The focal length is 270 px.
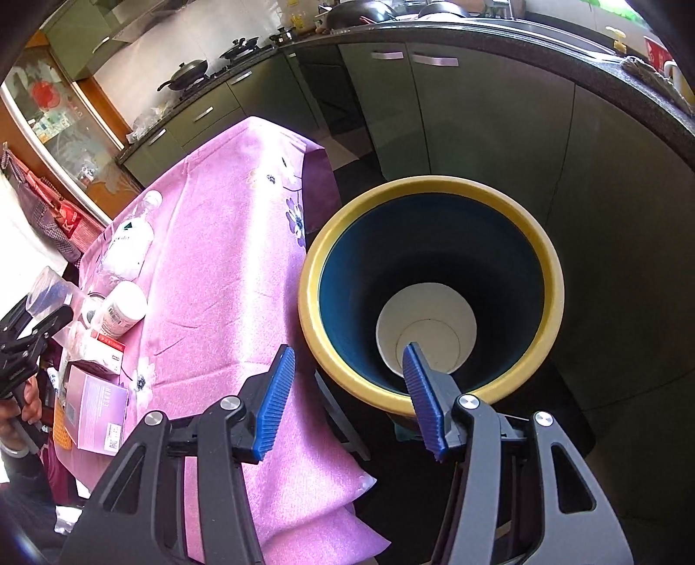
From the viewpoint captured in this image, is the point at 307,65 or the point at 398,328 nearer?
the point at 398,328

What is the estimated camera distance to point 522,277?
0.226 metres

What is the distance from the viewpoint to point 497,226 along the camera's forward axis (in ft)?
0.784

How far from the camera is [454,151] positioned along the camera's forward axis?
555 millimetres

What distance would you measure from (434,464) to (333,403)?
38.0 cm

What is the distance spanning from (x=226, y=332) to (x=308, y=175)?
44.0 cm

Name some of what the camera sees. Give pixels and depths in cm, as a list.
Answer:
- white cup [425,313]: 33.3 cm
- bin [434,187]: 26.1 cm

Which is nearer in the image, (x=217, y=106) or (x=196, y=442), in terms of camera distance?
(x=196, y=442)

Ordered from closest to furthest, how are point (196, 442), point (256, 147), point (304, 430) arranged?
point (196, 442)
point (304, 430)
point (256, 147)

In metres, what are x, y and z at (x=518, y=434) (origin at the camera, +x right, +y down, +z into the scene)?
(0.053, 0.045, 0.060)

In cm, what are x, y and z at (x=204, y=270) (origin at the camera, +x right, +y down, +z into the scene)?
(-13.6, -1.6, 23.4)

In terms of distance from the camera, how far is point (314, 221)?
632 millimetres

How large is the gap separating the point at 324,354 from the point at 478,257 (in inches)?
8.15

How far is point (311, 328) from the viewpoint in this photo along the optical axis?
0.708 ft

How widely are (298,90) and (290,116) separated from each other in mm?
201

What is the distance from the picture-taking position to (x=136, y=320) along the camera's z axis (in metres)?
0.224

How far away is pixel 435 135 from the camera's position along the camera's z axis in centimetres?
58.7

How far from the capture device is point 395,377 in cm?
30.2
